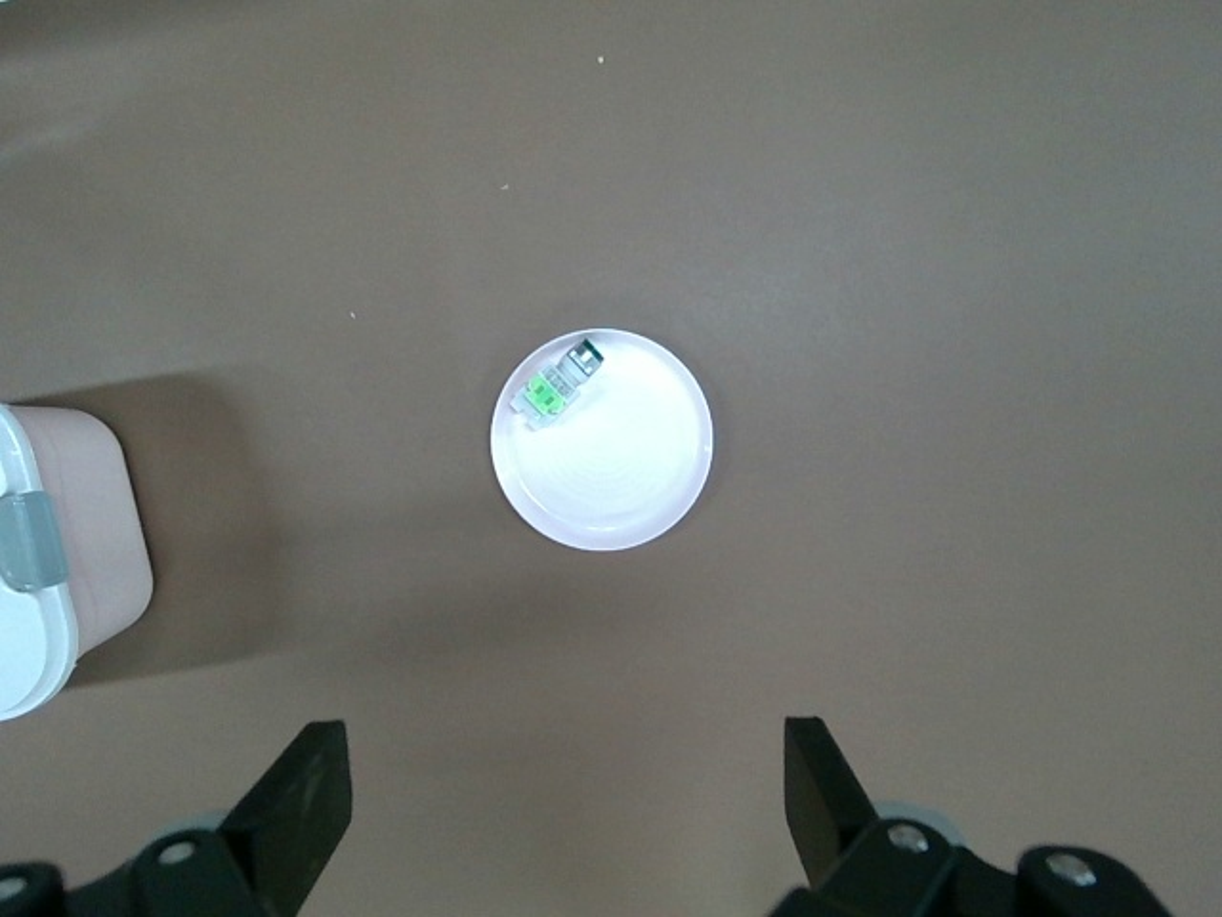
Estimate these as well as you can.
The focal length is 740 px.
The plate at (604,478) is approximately 18.6cm in width.
